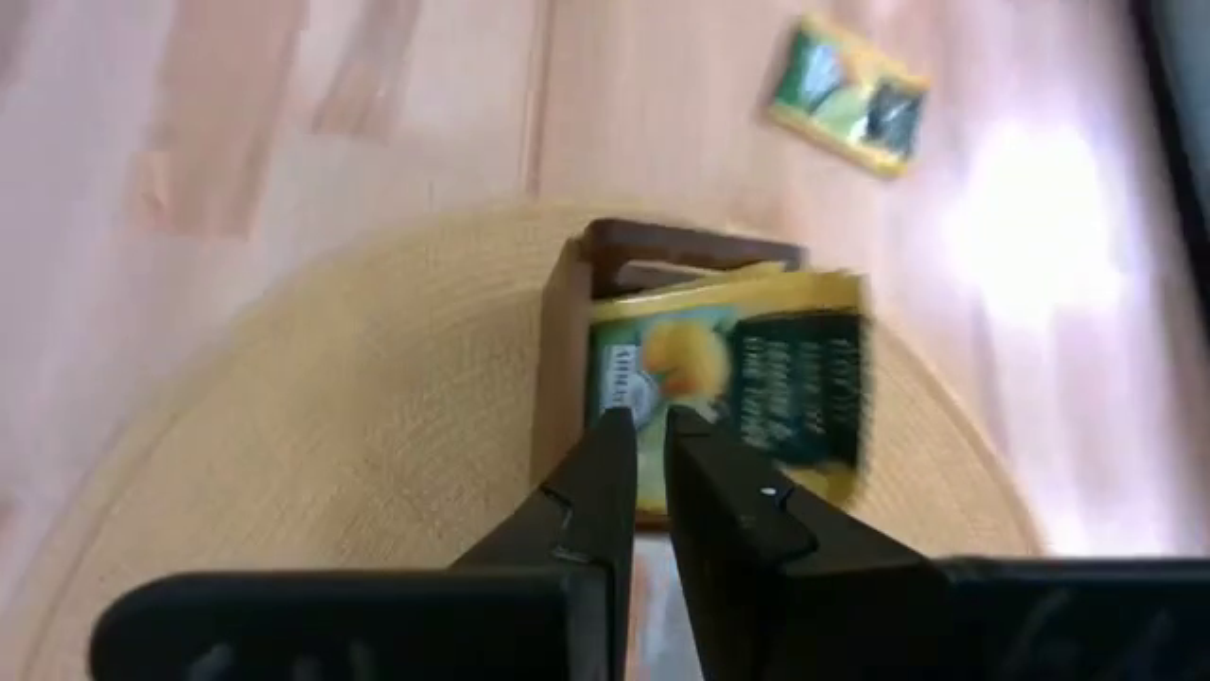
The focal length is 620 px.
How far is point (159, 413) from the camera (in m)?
0.20
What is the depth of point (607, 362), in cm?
17.0
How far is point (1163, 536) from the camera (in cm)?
27.9
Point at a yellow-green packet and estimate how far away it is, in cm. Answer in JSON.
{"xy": [851, 93], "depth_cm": 30.3}
